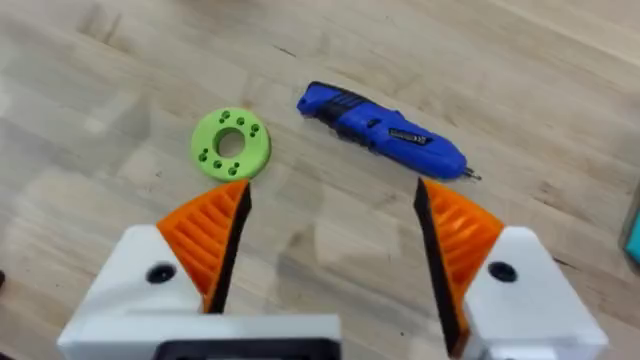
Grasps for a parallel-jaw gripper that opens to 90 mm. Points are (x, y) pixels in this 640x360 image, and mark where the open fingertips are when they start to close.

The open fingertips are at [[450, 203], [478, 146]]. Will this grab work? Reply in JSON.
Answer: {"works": false, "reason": "slips"}

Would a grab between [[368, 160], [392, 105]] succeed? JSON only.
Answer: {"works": true}

